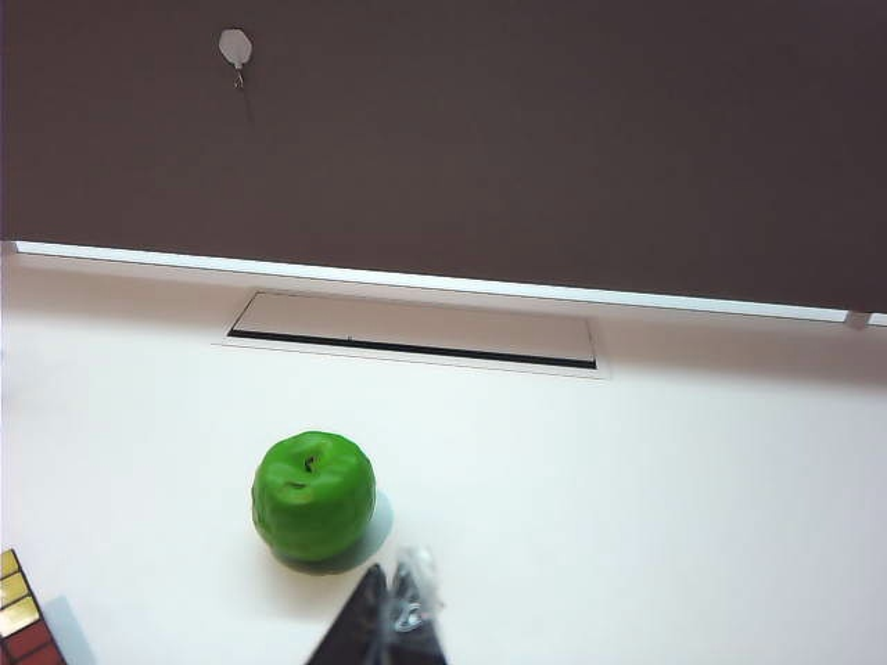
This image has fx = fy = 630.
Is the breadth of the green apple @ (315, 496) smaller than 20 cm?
Yes.
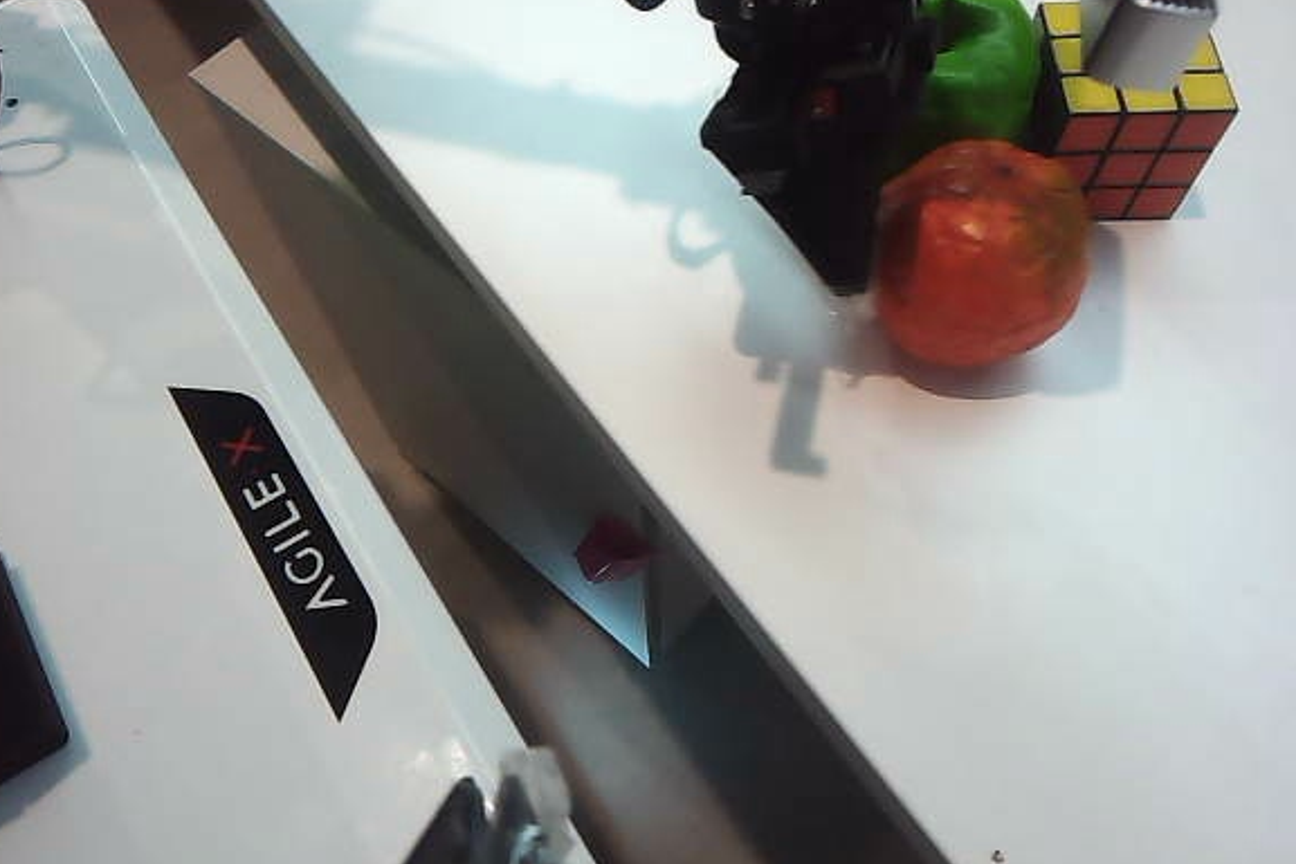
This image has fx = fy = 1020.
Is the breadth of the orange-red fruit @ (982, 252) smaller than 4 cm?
No.
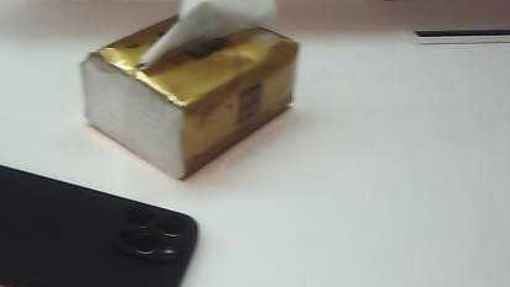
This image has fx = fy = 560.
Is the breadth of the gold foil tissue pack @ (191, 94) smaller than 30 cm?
Yes.
